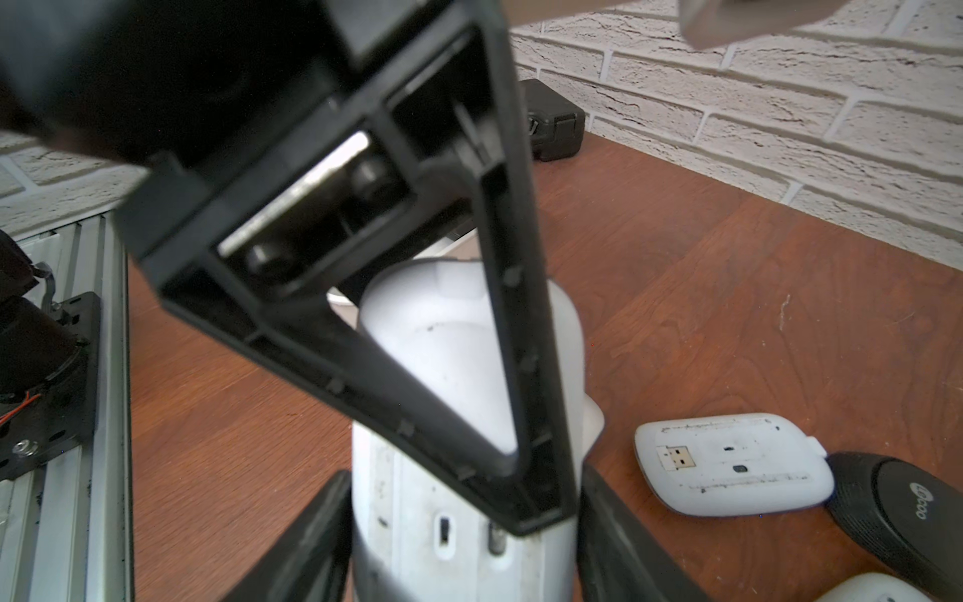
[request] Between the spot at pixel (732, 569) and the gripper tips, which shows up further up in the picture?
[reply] The gripper tips
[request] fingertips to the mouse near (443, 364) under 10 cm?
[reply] Yep
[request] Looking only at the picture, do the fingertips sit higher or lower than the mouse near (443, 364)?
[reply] Lower
